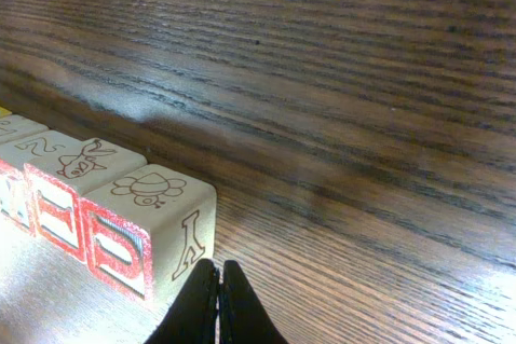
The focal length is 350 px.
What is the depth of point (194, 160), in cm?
11.7
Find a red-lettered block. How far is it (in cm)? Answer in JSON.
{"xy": [7, 156], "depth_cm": 13.0}
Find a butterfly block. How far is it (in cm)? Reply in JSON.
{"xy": [148, 215], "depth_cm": 9.9}
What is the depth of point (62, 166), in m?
0.121
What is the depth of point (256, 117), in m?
0.099
